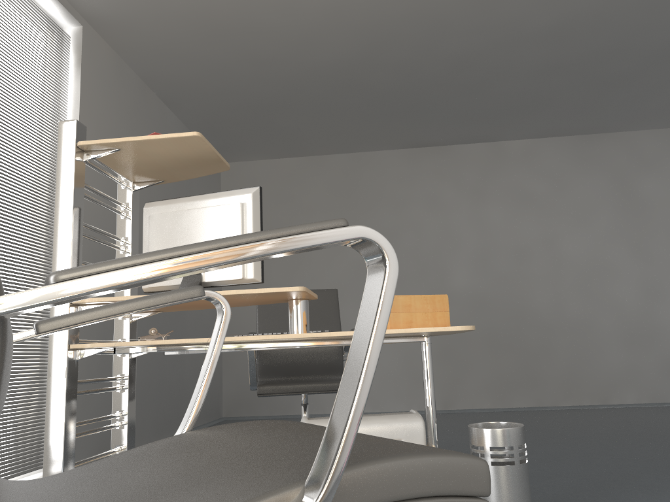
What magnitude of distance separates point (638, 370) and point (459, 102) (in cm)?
337

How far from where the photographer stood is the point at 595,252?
6.32 m

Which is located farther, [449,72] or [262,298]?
[449,72]

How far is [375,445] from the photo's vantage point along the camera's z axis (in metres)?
0.68

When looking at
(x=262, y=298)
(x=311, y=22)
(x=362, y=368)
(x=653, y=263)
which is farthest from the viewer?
(x=653, y=263)

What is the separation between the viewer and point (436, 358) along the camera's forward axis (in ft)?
20.7

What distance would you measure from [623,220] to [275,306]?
4654mm

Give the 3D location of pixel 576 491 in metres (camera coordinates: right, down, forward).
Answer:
(1.09, 1.09, 2.63)

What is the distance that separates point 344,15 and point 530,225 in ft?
11.4

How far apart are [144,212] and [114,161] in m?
0.24

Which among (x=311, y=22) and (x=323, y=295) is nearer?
(x=323, y=295)

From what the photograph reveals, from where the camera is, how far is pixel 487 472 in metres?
0.65

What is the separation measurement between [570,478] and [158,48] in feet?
13.0

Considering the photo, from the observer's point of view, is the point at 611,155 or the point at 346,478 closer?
the point at 346,478

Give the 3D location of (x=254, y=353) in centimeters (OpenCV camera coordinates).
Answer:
(-40, 51, 289)

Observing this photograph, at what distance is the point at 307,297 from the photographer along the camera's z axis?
2.17 metres

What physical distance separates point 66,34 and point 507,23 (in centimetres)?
308

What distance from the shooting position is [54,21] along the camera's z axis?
3.73m

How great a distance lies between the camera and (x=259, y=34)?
4245 millimetres

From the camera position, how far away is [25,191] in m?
3.32

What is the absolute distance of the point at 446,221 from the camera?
656 cm

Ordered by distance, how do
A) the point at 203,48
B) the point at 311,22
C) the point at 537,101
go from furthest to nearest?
the point at 537,101
the point at 203,48
the point at 311,22

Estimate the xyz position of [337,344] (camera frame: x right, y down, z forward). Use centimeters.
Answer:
(1, 35, 217)
